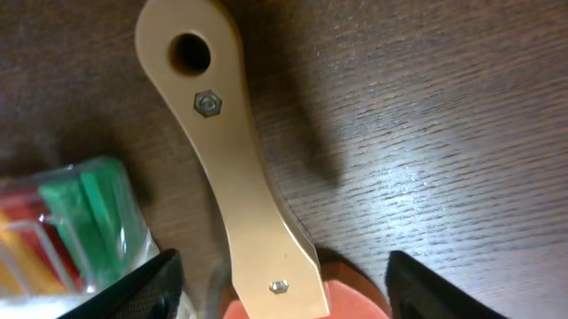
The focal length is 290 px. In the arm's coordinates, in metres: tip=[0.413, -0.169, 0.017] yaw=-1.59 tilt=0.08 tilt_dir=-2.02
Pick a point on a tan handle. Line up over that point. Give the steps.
Tan handle: pixel (272, 252)
Going straight down, the gripper lands at: (279, 246)
Gap right in the picture ~ -0.002 m
Gap up in the picture ~ -0.002 m
Picture right, in the arm's axes = (cos(yaw), sin(yaw)) = (cos(-1.59), sin(-1.59)) = (-0.019, -1.000)
Picture up, in the arm's axes = (-sin(yaw), cos(yaw)) = (1.000, -0.019)
Move = gap right * picture right + gap up * picture up = -0.002 * (-0.019, -1.000) + (-0.002) * (1.000, -0.019) = (-0.002, 0.002) m
Goal = tip + move = (0.413, -0.169) + (-0.002, 0.002) = (0.411, -0.167) m
Length of the move = sqrt((-0.002)**2 + 0.002**2) = 0.003 m
Lined up to begin with (within 0.02 m)? 0.003 < 0.02, so yes
